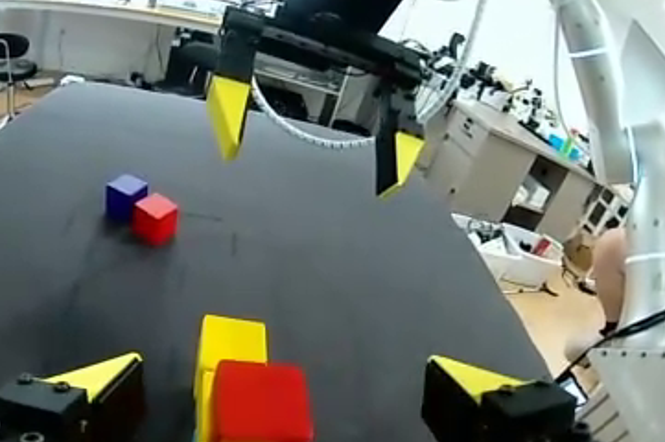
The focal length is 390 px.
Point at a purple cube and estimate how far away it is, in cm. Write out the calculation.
Location: (128, 196)
Endpoints: (127, 175), (127, 225)
Size in the image = 225 - 175 = 50 px
Real size ≈ 4.8 cm
Distance from the camera = focal length · real size / size in the image = 390 · 4.8 / 50 = 37.4 cm
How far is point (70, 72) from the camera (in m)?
2.881
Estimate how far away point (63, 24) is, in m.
2.638
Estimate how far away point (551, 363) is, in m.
1.479
